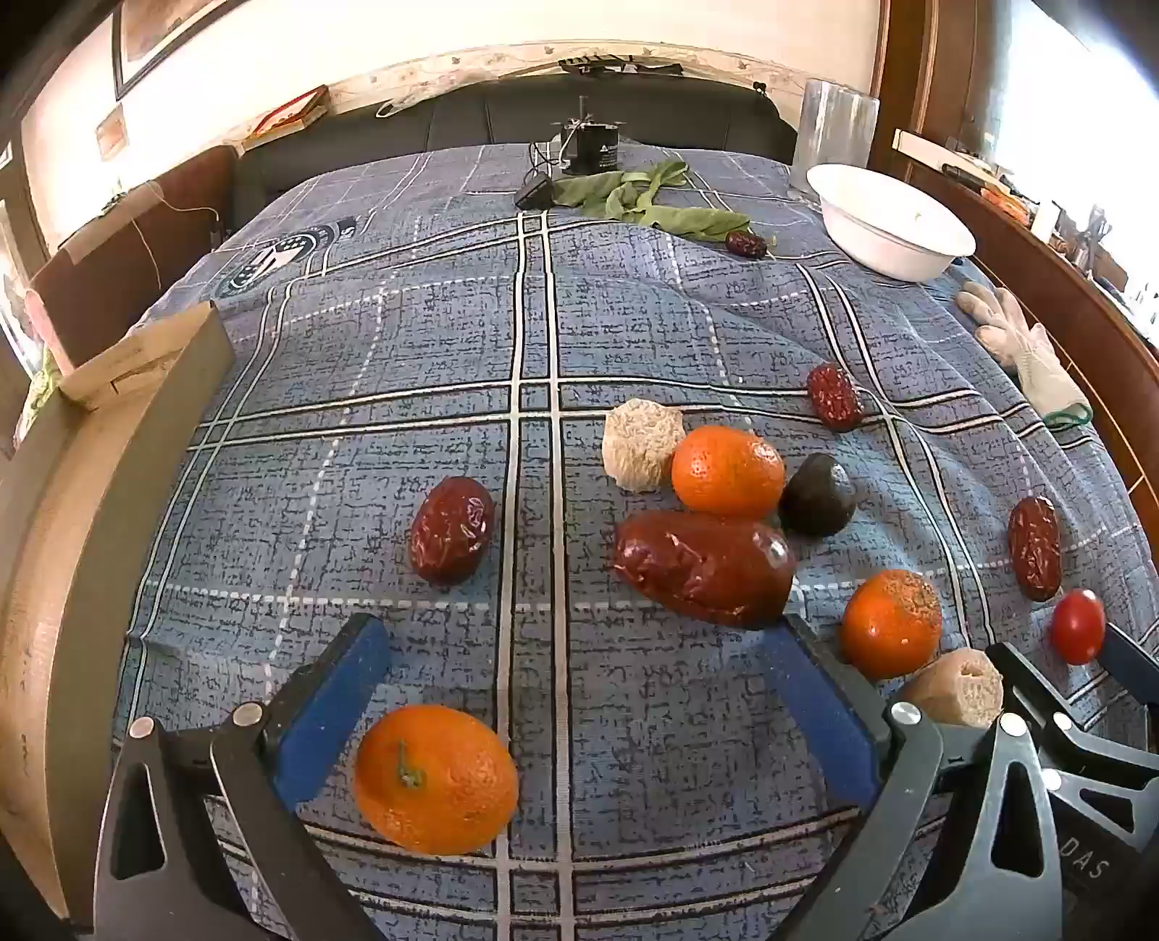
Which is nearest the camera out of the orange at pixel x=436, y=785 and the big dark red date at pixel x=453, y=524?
the orange
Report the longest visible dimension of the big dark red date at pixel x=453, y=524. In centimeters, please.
roughly 3.1 cm
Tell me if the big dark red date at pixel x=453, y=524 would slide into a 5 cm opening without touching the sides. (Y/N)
Y
